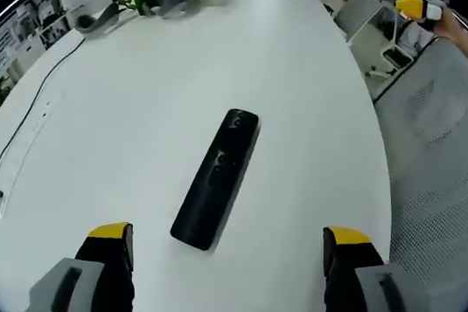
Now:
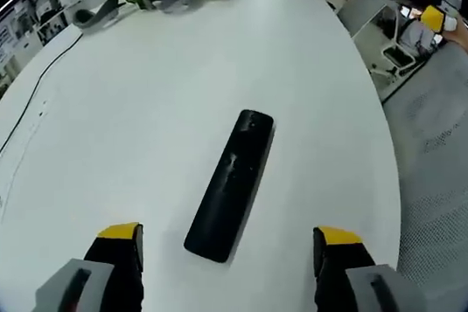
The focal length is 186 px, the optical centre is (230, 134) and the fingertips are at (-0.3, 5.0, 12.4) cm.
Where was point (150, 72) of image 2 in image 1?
[147, 76]
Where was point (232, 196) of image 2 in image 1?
[215, 188]
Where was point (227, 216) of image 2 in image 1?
[212, 208]
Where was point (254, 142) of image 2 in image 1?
[239, 139]
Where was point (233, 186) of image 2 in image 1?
[217, 179]
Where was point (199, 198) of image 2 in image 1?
[186, 190]
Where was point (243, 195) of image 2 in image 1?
[227, 187]
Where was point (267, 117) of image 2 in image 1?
[252, 115]
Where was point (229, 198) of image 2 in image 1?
[213, 190]
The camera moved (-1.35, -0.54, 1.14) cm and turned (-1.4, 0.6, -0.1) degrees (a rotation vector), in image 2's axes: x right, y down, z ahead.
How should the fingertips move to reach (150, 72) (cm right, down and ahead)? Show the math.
Same point in image 1: (147, 76)
Lens distortion: too large to triangulate
Estimated depth ≈ 26.4 cm
Right of the camera ≈ -12.8 cm
Down from the camera ≈ -9.7 cm
Offset = (right, down, depth) - fingertips = (-12.8, -9.7, 26.4) - (-0.3, 5.0, 12.4) = (-12.5, -14.7, 14.0) cm
Between the fingers? no
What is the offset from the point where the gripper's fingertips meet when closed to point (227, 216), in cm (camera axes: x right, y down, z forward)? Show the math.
Same point in image 1: (212, 208)
Lens distortion: too large to triangulate
Estimated depth ≈ 14.8 cm
Right of the camera ≈ -0.2 cm
Down from the camera ≈ 7.0 cm
Offset = (right, down, depth) - fingertips = (-0.2, 7.0, 14.8) - (-0.3, 5.0, 12.4) = (0.1, 2.0, 2.4) cm
Between the fingers? no
